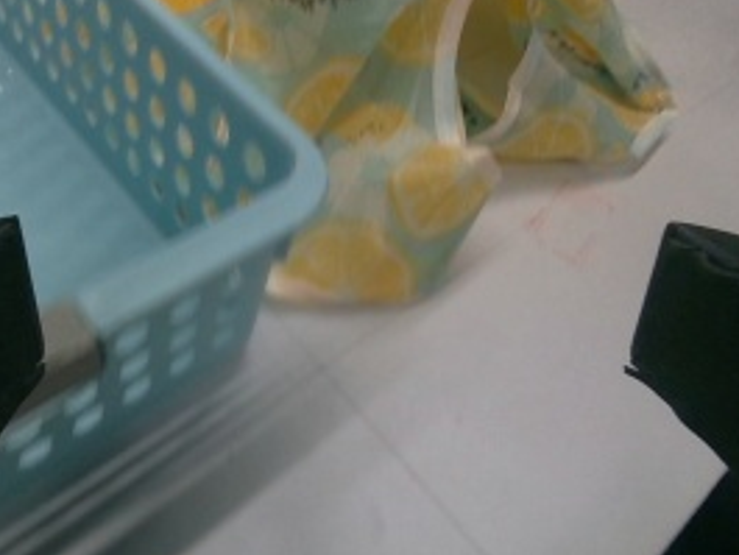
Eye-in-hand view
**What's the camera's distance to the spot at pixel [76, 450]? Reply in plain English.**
About 6.4 in.

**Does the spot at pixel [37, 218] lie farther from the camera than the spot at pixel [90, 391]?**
yes

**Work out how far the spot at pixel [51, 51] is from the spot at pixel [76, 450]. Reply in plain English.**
Around 5.8 in, point to point.

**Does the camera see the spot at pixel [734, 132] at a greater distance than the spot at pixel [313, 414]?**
yes

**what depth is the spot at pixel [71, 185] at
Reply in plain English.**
8.6 in.

